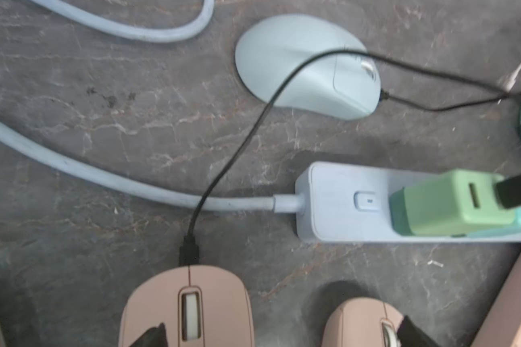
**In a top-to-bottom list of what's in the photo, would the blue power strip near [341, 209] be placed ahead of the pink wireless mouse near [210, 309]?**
Yes.

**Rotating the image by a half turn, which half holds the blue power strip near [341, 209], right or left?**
Left.

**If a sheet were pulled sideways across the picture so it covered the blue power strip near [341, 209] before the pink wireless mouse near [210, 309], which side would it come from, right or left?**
Right.

